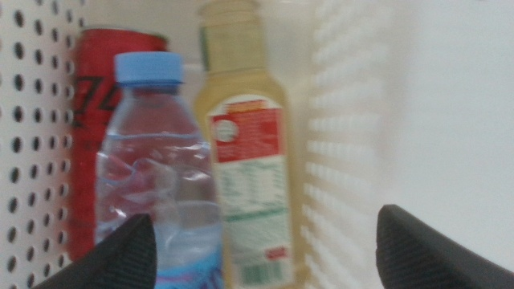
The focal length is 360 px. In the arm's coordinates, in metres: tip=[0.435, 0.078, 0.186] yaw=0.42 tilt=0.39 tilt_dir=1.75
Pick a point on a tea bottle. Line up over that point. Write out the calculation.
Tea bottle: at (245, 160)
Where the gripper would land: (249, 199)
Offset right in the image ≈ -0.003 m
Offset up in the image ≈ 0.023 m
Image right, in the arm's axes = (cos(yaw), sin(yaw)) = (cos(0.42), sin(0.42)) = (0.913, 0.408)
Image up, in the arm's axes = (-sin(yaw), cos(yaw)) = (-0.408, 0.913)
Move = offset right × image right + offset up × image up = -0.003 × (0.913, 0.408) + 0.023 × (-0.408, 0.913) = (-0.012, 0.020) m
Goal = tip + move = (0.435, 0.078) + (-0.012, 0.020) = (0.423, 0.098) m
Distance to move = √((-0.012)² + 0.020²) = 0.023 m
Lined up to begin with (within 0.02 m)? 0.023 ≥ 0.02, so no
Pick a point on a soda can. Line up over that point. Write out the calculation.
Soda can: at (92, 95)
Where the gripper would land: (249, 199)
Offset right in the image ≈ -0.093 m
Offset up in the image ≈ 0.064 m
Image right, in the arm's axes = (cos(yaw), sin(yaw)) = (cos(0.42), sin(0.42)) = (0.913, 0.408)
Image up, in the arm's axes = (-sin(yaw), cos(yaw)) = (-0.408, 0.913)
Move = offset right × image right + offset up × image up = -0.093 × (0.913, 0.408) + 0.064 × (-0.408, 0.913) = (-0.111, 0.020) m
Goal = tip + move = (0.435, 0.078) + (-0.111, 0.020) = (0.324, 0.098) m
Distance to move = √((-0.111)² + 0.020²) = 0.113 m
Lined up to begin with (within 0.02 m)? 0.113 ≥ 0.02, so no
